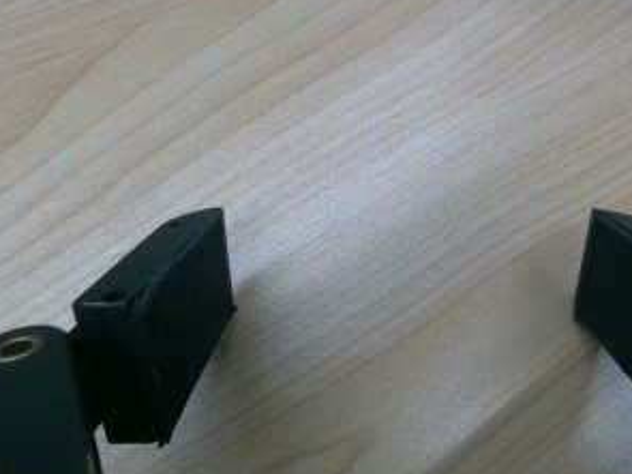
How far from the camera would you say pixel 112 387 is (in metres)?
0.065

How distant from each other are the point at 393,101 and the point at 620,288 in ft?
0.250

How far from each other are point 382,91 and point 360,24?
2.8cm

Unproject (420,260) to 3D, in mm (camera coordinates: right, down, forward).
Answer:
(24, 5, 105)

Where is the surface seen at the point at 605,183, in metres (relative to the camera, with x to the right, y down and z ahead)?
(0.072, -0.013, 0.108)

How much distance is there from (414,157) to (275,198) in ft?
0.120

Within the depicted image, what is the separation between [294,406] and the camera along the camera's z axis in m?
0.094

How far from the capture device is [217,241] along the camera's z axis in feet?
0.277

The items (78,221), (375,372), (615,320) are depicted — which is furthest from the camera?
(78,221)

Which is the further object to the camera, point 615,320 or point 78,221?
point 78,221

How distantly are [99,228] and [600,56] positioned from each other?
0.144 meters

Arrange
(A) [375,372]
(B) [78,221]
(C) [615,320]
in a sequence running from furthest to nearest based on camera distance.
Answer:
(B) [78,221] → (A) [375,372] → (C) [615,320]

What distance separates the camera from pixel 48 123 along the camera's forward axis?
0.438 feet

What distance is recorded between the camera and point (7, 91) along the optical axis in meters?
0.140

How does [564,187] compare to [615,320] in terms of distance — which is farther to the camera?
[564,187]

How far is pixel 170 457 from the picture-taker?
9.2 centimetres

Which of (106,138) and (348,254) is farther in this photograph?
(106,138)

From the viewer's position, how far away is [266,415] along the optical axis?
9.4cm

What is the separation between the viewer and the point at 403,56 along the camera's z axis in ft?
0.437

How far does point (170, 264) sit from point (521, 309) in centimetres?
7.2

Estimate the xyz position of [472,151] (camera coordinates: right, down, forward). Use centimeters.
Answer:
(4.0, -2.2, 11.7)

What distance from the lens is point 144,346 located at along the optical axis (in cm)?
6.3
